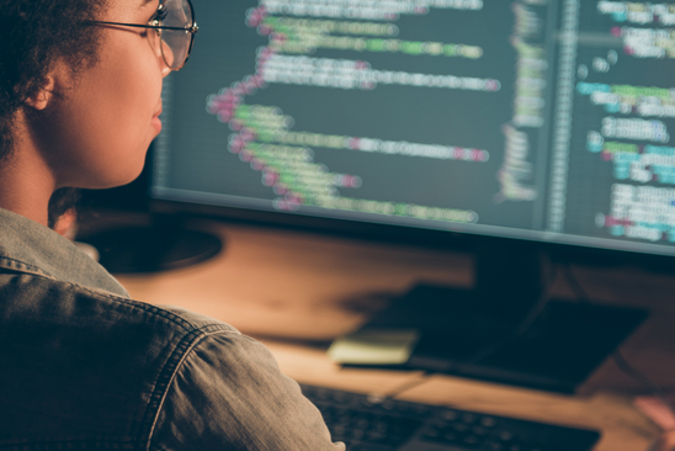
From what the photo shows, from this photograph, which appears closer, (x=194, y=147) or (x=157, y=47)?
(x=157, y=47)

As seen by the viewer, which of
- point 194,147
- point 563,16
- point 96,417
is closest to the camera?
point 96,417

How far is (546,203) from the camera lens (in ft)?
3.44

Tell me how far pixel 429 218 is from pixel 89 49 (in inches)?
20.3

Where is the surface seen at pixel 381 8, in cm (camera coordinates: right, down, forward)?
(5, -23, 107)

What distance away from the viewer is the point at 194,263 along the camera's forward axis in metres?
1.36

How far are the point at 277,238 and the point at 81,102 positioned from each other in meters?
0.83

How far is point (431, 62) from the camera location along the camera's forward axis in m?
1.06

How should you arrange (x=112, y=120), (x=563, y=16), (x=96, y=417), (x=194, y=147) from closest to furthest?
(x=96, y=417)
(x=112, y=120)
(x=563, y=16)
(x=194, y=147)

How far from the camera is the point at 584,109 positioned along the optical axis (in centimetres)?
101

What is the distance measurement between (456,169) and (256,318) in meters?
0.30

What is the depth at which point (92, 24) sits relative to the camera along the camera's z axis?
0.66m

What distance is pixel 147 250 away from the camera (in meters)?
1.39

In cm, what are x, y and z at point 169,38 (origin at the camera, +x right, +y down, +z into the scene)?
(-13, -14, 79)

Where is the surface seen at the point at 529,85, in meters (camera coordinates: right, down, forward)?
(0.20, -0.14, 1.03)

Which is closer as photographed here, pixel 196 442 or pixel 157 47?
pixel 196 442

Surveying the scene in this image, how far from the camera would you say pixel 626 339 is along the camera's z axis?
3.67ft

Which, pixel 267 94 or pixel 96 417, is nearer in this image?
pixel 96 417

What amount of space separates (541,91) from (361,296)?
0.37 meters

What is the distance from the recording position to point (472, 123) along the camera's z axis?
1061 millimetres

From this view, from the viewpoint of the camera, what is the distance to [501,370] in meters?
1.03

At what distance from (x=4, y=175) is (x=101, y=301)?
17 cm

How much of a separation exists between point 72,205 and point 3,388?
1.50 ft
